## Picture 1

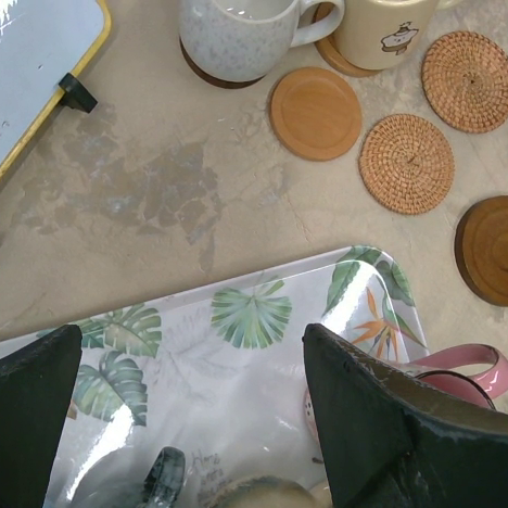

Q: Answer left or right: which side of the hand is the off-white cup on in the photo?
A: right
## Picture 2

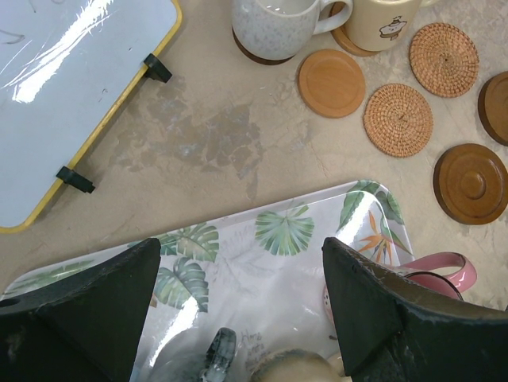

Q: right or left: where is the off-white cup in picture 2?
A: right
